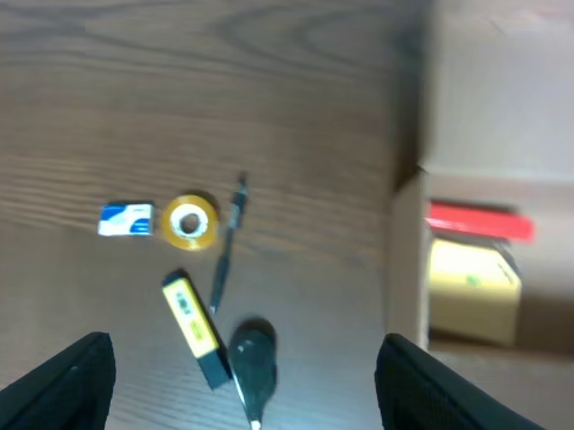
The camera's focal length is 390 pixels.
A vertical line starts at the photo's centre and slides sideways. To reach a side edge without ever crossing the yellow tape roll, which way should it slide, left or right?
Answer:
Right
Between saying the yellow tape roll is on the photo's right and saying it is on the photo's left, which is accurate, the second or the first?
Answer:
The second
